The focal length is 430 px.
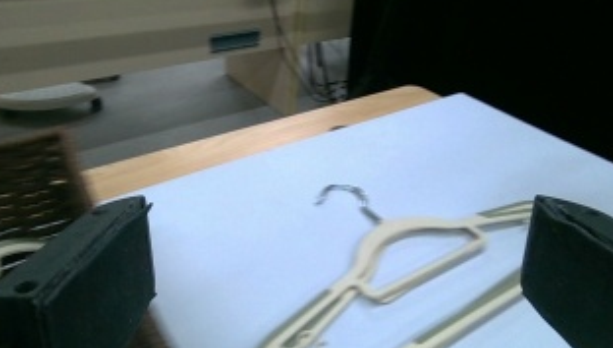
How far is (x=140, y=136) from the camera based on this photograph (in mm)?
1671

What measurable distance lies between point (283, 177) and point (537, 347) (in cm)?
29.4

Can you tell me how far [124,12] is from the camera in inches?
52.01

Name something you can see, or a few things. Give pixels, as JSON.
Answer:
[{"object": "hanger", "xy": [388, 250]}]

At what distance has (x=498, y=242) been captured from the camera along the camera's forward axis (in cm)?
43.5

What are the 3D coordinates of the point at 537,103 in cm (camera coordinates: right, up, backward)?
(58.9, 18.0, -111.1)

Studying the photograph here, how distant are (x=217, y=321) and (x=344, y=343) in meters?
0.100

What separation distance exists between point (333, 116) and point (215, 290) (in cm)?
38.8

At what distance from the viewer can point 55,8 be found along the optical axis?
3.958ft

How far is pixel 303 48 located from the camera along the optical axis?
6.173ft

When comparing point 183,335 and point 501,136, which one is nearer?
point 183,335

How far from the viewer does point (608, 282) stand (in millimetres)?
72

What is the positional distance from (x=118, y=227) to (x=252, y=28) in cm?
163.7

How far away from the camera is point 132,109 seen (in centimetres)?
184.7

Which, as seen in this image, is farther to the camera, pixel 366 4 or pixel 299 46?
pixel 299 46

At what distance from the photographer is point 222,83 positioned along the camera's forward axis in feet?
7.021

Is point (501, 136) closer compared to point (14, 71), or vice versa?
point (501, 136)

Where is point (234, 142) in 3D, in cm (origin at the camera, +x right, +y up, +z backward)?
(-9.9, 4.3, -58.6)
